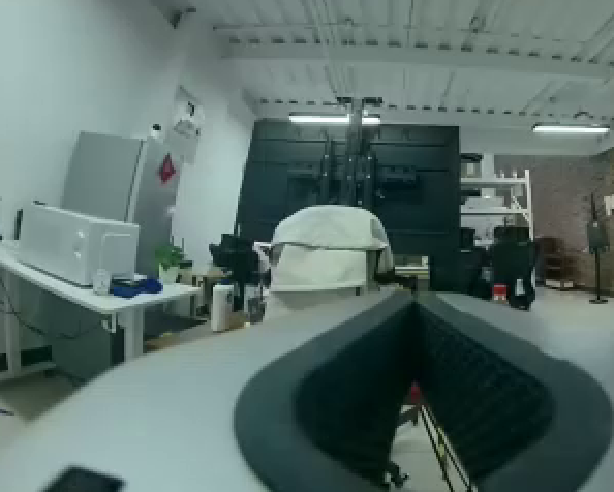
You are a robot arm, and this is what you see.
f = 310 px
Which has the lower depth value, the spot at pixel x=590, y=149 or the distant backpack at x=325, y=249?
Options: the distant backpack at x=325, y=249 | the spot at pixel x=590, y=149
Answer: the distant backpack at x=325, y=249
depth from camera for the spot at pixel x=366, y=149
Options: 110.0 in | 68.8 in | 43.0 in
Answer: 68.8 in
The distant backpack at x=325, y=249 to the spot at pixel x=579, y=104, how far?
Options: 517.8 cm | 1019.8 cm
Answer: 517.8 cm
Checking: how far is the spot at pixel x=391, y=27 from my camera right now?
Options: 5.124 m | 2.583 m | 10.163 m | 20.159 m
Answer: 2.583 m
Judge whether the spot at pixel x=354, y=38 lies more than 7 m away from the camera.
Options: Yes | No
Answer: No
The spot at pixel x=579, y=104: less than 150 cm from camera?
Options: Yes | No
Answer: No
